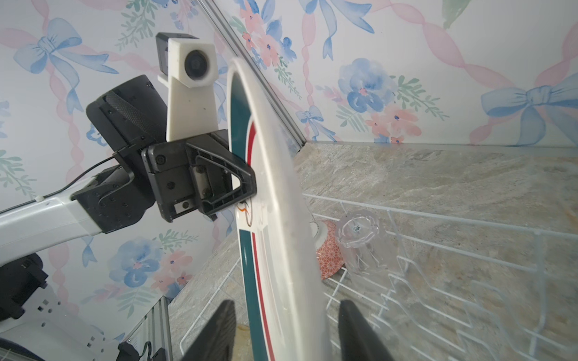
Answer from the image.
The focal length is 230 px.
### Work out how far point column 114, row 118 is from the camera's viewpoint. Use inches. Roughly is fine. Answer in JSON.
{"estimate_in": 9}

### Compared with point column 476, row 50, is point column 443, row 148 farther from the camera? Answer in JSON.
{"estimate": true}

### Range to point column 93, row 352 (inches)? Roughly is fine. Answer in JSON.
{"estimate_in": 16}

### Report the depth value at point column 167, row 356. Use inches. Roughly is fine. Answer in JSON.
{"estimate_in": 22}

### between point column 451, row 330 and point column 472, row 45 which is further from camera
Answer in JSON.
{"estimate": "point column 472, row 45"}

